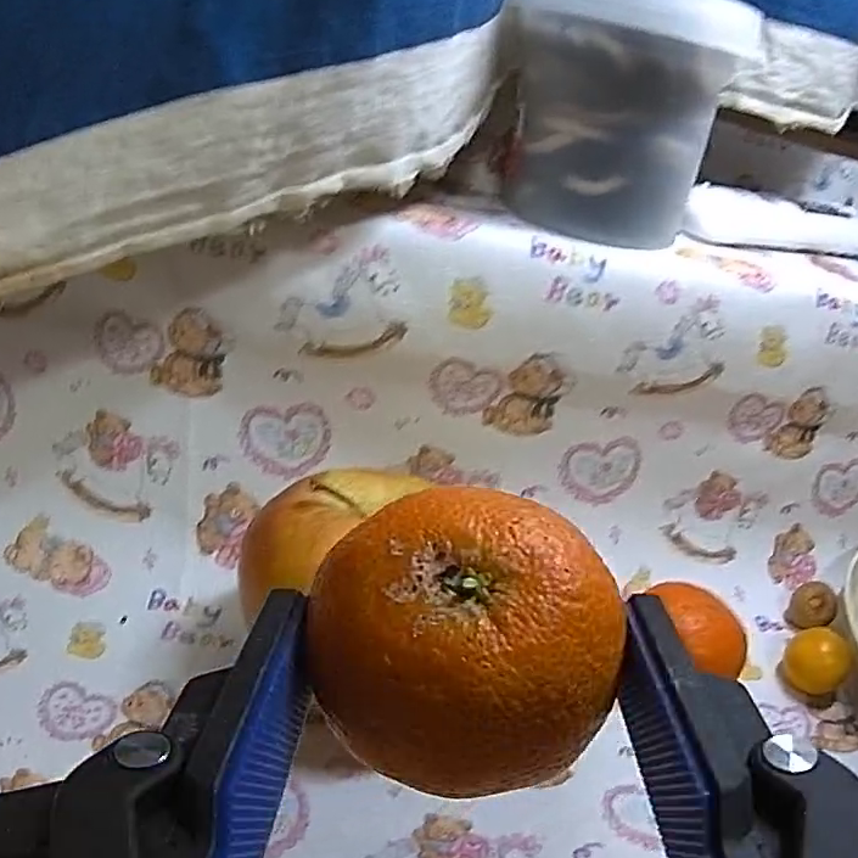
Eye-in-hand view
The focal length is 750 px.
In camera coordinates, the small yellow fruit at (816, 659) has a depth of 27.2 centimetres.
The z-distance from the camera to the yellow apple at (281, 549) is 21.5 centimetres.
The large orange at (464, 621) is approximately 4.5 centimetres in width.
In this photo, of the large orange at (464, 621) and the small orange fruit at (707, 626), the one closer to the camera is the large orange.
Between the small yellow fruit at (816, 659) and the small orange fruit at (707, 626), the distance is 6.2 centimetres.
